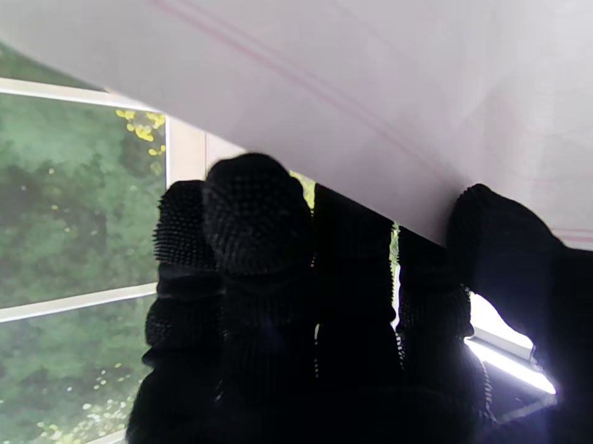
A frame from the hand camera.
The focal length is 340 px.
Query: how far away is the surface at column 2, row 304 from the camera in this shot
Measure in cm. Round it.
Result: 34cm
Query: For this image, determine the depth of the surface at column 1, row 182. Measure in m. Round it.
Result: 0.33m
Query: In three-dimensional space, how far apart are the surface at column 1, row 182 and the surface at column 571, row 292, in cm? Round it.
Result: 42cm
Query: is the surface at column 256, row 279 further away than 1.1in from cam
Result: yep
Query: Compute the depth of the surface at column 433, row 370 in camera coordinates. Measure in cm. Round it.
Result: 10cm
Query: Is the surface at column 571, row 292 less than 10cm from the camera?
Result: yep
